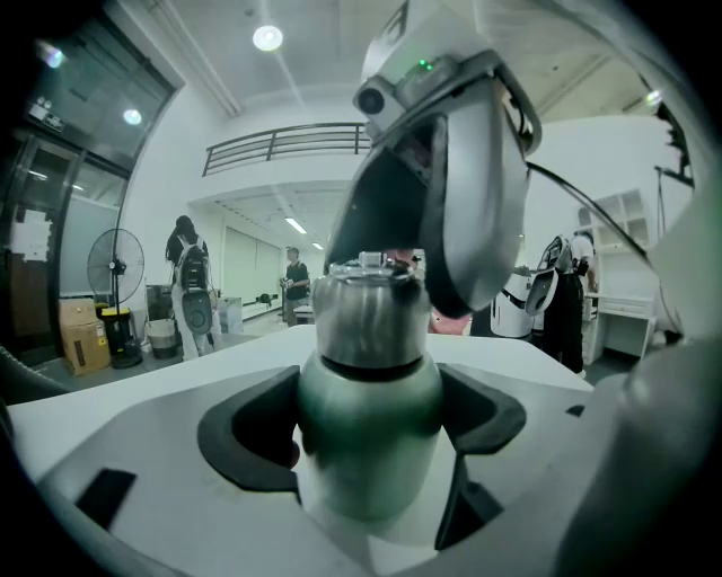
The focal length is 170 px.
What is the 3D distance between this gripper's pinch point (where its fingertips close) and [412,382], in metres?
0.046

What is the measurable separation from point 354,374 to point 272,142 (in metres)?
3.853

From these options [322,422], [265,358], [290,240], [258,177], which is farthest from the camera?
[290,240]

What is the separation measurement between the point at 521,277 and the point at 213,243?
5575 mm

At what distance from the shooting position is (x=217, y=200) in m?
2.482

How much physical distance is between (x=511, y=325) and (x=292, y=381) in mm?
2367

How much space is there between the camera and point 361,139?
237.8 cm

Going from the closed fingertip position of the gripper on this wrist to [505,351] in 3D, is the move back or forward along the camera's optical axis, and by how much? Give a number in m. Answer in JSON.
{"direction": "forward", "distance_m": 0.189}

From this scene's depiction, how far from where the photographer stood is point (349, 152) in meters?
2.422

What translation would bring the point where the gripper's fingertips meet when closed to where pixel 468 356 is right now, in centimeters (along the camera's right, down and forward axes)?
(19.8, 9.0, 18.8)

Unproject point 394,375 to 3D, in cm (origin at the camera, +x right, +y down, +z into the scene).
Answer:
(1.2, 3.8, 6.6)

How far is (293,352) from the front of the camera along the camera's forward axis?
0.316 meters

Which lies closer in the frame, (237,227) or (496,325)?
(496,325)

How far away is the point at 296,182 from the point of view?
2.285 meters

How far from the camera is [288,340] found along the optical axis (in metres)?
0.378

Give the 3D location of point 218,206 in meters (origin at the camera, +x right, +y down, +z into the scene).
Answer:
(-3.360, -1.797, 2.944)

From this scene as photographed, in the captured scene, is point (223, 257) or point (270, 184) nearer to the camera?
point (270, 184)

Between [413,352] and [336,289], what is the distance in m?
0.044

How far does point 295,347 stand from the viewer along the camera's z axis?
0.339 m

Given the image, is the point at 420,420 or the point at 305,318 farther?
the point at 305,318

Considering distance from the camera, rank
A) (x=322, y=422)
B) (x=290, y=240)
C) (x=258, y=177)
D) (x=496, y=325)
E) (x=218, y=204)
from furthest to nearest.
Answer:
1. (x=290, y=240)
2. (x=218, y=204)
3. (x=258, y=177)
4. (x=496, y=325)
5. (x=322, y=422)

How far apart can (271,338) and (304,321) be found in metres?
2.256

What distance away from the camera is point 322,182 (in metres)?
2.342

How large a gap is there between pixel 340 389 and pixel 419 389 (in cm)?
3.5

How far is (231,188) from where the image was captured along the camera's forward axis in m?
2.247

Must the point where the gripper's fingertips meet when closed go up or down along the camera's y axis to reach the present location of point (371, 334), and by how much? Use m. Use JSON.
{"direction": "up", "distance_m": 0.034}

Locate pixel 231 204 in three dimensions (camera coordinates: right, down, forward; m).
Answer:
(-2.843, -1.722, 2.854)
